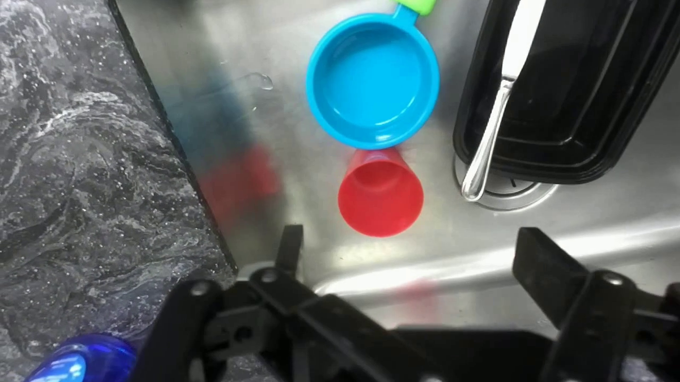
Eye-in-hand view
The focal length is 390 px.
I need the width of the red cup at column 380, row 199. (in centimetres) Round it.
8
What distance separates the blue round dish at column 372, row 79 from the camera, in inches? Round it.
15
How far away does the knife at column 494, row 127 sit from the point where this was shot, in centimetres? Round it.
36
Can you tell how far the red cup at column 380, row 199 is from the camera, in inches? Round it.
16
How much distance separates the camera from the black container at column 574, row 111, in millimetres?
382
